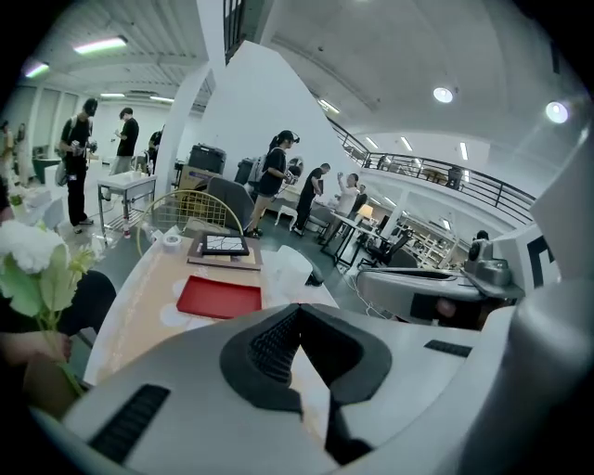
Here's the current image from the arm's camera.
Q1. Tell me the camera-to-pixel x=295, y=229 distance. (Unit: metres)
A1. It's about 2.99 m away.

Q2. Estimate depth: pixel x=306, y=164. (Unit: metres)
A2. Roughly 3.08 m from the viewpoint.

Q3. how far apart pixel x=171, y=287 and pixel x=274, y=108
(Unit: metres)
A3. Somewhere around 3.31 m.

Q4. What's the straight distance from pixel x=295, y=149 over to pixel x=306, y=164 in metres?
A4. Around 0.44 m.

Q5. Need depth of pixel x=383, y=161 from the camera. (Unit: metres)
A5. It's about 4.29 m away.

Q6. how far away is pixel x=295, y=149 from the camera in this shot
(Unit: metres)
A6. Close to 2.81 m.

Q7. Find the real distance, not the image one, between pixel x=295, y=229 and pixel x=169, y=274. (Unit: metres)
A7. It's about 2.73 m.

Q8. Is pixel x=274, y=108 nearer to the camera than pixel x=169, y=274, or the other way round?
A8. Pixel x=169, y=274 is nearer the lens.

